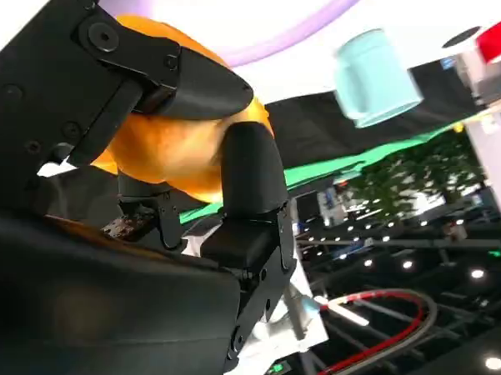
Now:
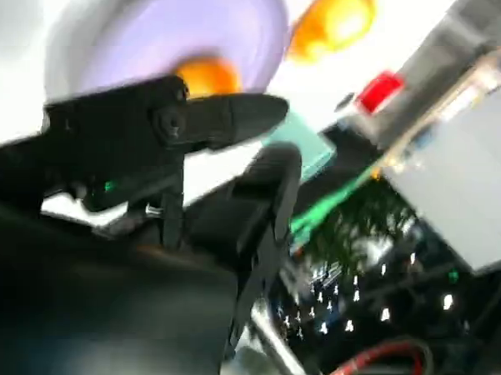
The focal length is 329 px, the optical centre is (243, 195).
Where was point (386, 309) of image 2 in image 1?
[409, 262]
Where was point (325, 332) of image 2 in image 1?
[343, 260]
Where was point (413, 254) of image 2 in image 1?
[461, 219]
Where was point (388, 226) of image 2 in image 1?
[447, 184]
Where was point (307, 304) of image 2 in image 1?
[335, 230]
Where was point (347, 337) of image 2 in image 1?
[361, 273]
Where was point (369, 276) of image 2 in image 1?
[406, 225]
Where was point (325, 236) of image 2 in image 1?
[376, 176]
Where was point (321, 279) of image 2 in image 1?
[358, 211]
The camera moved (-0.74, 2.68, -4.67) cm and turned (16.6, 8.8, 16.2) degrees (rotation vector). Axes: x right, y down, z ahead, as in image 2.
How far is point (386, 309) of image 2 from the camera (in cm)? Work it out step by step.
Match in image 1: (409, 262)
Lens distortion: small
Corrected for the turn = (409, 262) rotated by (-16.6, -8.8, -16.2) degrees = (386, 315)
Shift in y = 315 - 309 = 6 px, too small to triangulate
Depth by eye ≈ 475.2 cm
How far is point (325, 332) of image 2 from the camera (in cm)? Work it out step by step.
Match in image 1: (343, 260)
Lens distortion: small
Corrected for the turn = (343, 260) rotated by (-16.6, -8.8, -16.2) degrees = (325, 336)
Shift in y = 336 - 332 = 4 px, too small to triangulate
Depth by eye ≈ 509.3 cm
